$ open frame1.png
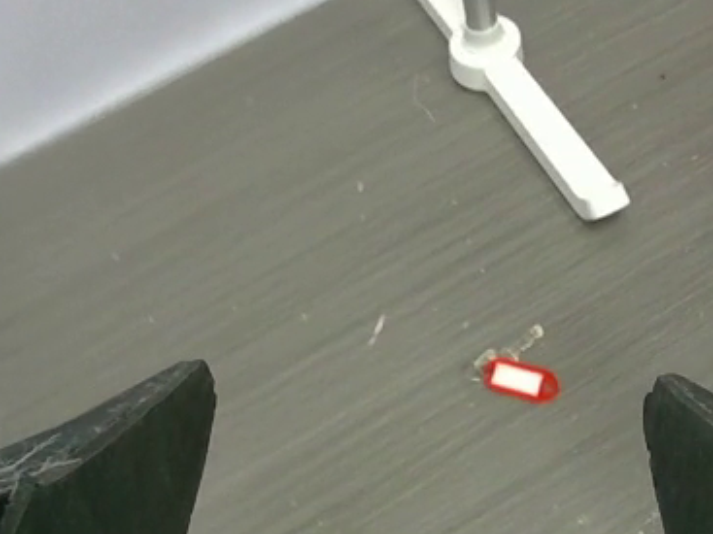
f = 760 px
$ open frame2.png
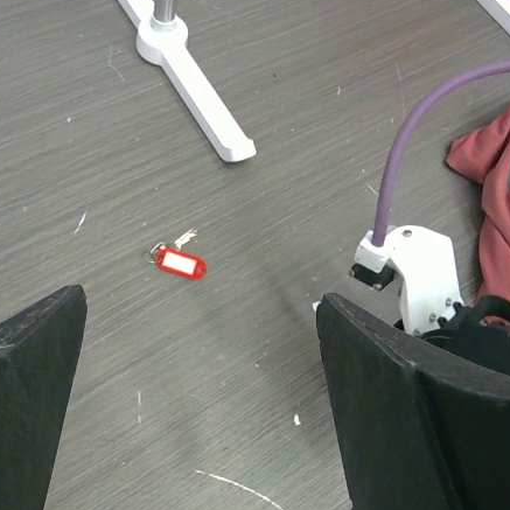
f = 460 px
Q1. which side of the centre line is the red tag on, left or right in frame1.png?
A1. right

